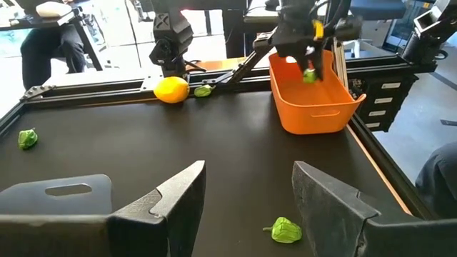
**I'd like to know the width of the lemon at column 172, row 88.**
7.7 cm

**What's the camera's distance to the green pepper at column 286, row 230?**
28.2 cm

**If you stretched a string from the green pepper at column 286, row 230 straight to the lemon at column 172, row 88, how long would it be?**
36.1 cm

